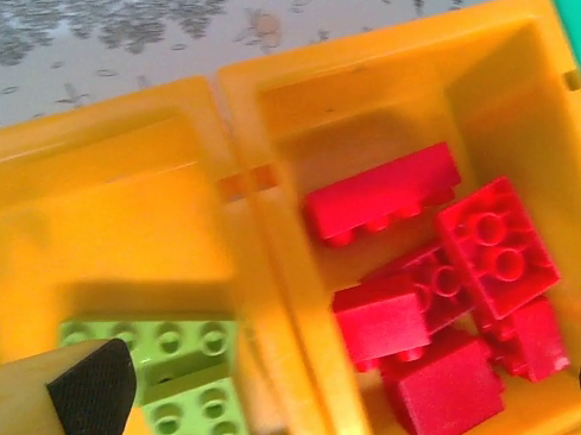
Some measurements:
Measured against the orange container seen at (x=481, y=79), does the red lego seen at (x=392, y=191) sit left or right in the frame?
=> Left
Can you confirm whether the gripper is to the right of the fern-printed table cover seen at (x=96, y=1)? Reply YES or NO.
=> YES
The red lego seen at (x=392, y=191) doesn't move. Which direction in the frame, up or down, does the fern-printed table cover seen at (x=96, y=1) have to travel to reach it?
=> Down
